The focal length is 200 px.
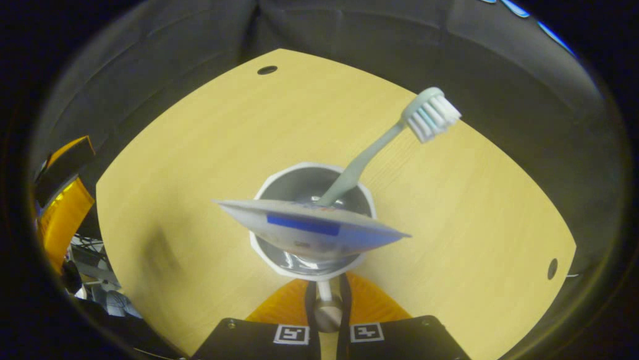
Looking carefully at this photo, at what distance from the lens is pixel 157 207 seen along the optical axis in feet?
0.924

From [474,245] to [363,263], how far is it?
173 millimetres

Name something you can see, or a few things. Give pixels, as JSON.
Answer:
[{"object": "toothbrush", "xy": [391, 137]}, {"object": "toothpaste", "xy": [310, 232]}]

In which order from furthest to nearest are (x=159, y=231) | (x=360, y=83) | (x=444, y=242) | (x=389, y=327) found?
(x=360, y=83) > (x=159, y=231) > (x=444, y=242) > (x=389, y=327)

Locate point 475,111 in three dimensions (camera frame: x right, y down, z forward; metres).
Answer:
(0.346, -0.181, 0.319)

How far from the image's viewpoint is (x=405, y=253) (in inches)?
8.81

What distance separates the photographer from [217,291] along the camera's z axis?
0.700 feet

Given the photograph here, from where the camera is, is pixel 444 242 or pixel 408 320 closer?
pixel 408 320

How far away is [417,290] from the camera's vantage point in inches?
7.66

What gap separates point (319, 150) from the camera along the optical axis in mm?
312

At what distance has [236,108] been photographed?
38.9 cm

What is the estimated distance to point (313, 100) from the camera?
0.376 metres

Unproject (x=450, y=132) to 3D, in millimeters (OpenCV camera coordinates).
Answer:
(253, -110, 316)

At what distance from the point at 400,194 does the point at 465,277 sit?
174mm

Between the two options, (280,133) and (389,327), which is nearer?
(389,327)

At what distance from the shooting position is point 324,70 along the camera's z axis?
1.440 feet

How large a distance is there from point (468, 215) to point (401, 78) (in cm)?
40.1

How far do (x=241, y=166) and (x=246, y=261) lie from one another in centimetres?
17.0
